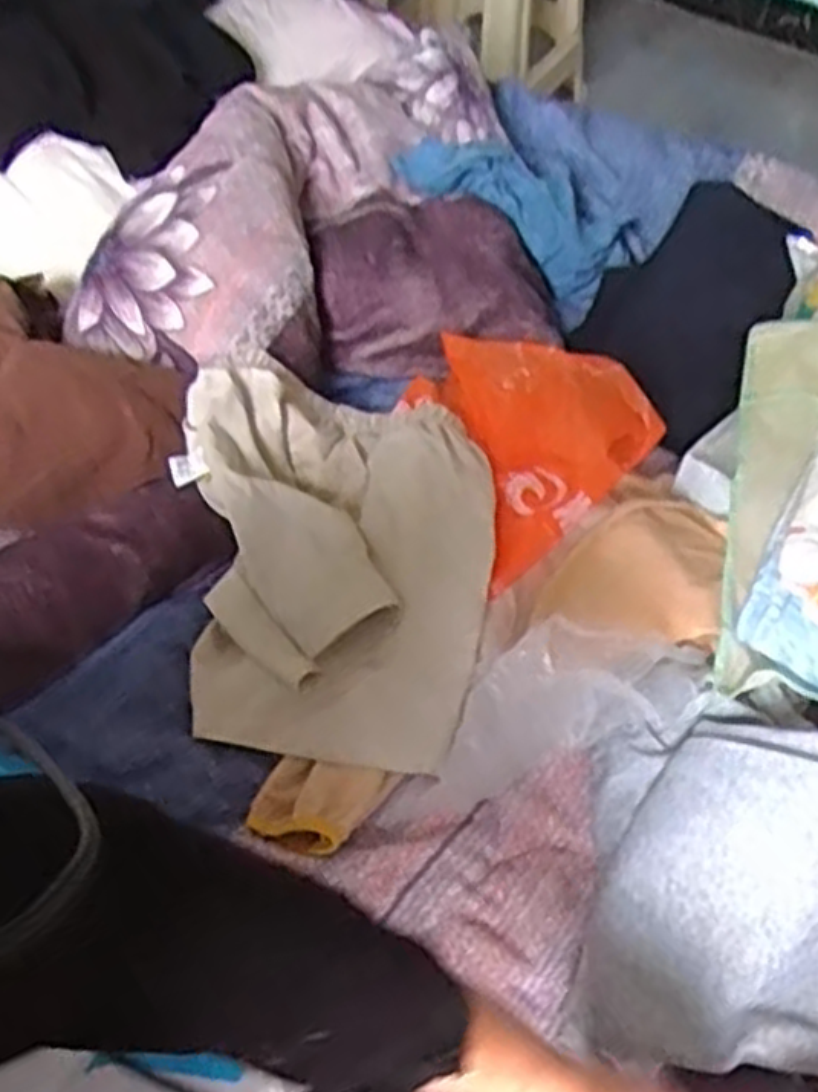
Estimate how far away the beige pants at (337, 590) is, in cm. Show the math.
Edge pixels: (275, 359), (277, 758)
Real span: about 29.9 cm
Span in pixels = sqrt((277 - 275)^2 + (758 - 359)^2) = 399 px
Focal length: about 1050 px
Distance from the camera = focal length * real span / span in pixels = 1050 * 29.9 / 399 = 78.7 cm
